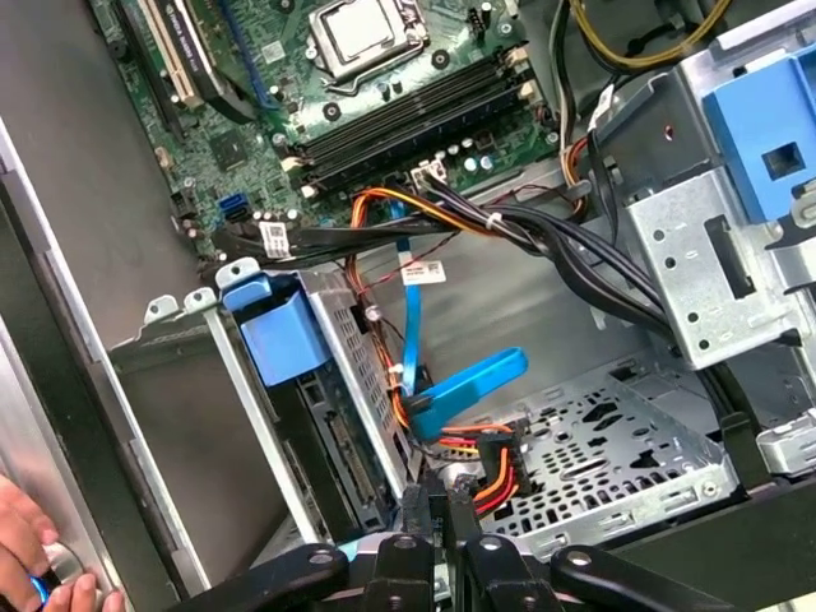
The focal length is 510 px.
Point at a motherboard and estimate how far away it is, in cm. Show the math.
Position in the image: (282, 107)
Edge pixels: (147, 131), (524, 32)
Apparent size = √((524 - 147)² + (131 - 32)²) = 390 px
Physical size ≈ 25.2 cm
Distance from the camera = focal length · physical size / apparent size = 510 · 25.2 / 390 = 33.0 cm
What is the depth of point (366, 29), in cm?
31.0
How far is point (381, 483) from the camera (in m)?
0.202
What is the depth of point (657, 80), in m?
0.178
